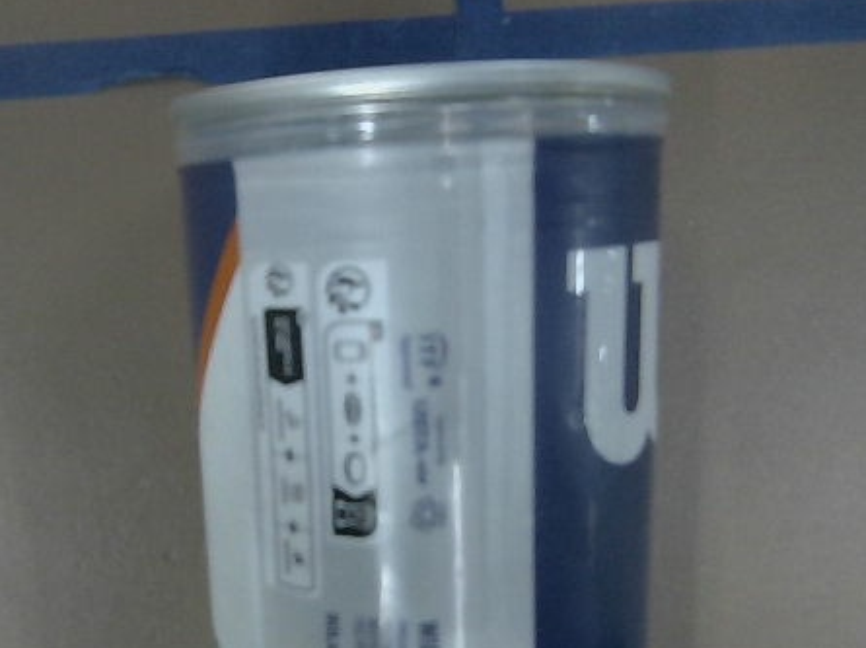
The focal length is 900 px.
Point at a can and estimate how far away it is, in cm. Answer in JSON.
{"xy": [425, 252], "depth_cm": 11.1}
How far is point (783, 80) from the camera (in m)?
0.18
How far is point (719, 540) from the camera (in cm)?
19.9
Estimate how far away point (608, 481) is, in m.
0.12
